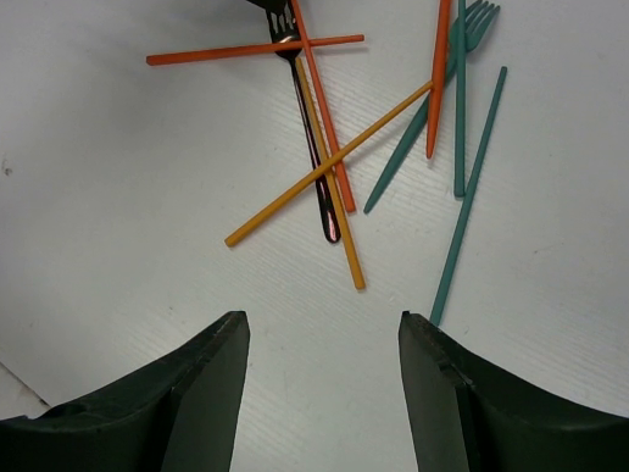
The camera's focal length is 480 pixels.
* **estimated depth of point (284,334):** 34.1 cm
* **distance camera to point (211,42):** 40.4 cm
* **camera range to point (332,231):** 34.5 cm
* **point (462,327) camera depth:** 31.2 cm
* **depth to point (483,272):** 31.5 cm
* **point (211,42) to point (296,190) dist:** 15.5 cm
